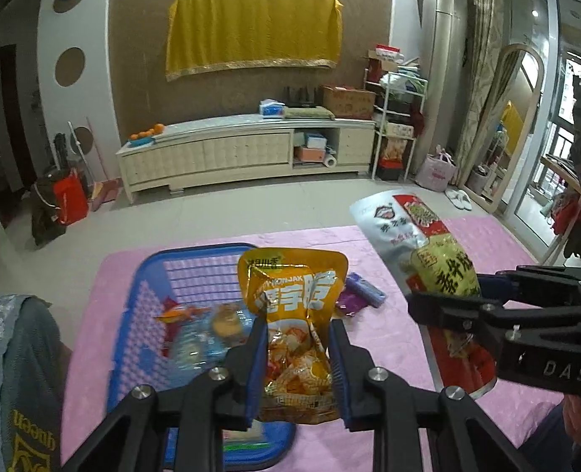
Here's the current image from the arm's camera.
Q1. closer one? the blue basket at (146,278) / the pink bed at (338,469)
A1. The pink bed

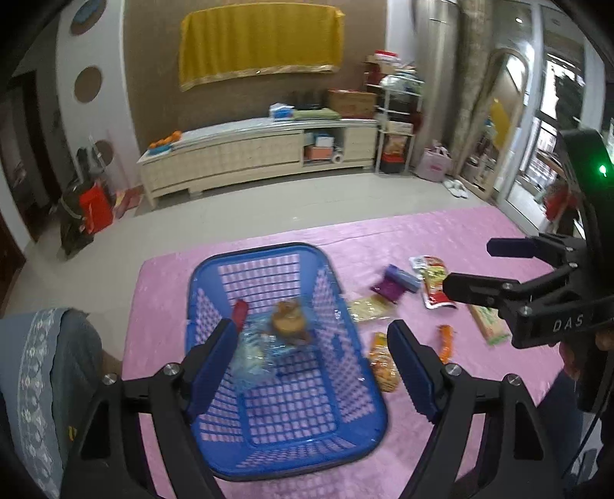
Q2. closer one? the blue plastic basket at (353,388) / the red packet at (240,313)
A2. The blue plastic basket

